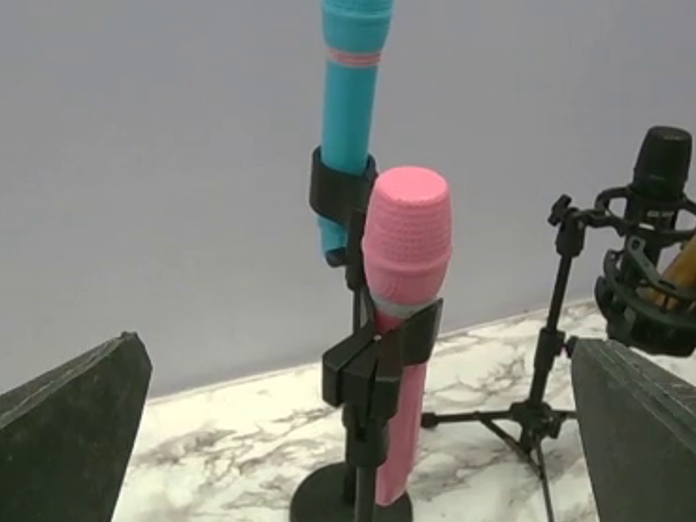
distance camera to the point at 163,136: 67.8 cm
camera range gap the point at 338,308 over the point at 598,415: 72.4 cm
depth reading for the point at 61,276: 70.1 cm
